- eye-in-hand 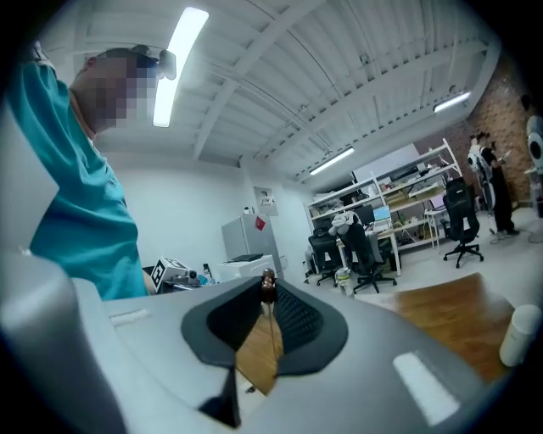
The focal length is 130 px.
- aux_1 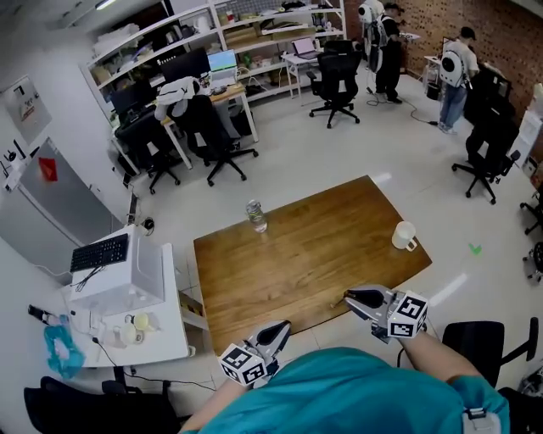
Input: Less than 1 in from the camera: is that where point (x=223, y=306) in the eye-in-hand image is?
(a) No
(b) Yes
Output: (a) No
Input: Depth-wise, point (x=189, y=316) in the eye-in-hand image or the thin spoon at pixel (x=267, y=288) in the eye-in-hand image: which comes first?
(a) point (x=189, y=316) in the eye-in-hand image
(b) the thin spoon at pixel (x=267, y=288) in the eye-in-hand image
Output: (a) point (x=189, y=316) in the eye-in-hand image
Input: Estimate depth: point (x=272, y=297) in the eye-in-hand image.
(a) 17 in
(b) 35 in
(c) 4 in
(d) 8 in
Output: (c) 4 in
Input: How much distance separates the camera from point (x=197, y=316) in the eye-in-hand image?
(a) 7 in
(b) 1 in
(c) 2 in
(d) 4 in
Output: (c) 2 in
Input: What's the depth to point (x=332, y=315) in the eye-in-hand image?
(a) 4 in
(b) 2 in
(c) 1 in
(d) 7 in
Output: (b) 2 in
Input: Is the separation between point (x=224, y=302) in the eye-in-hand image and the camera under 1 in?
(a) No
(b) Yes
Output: (a) No
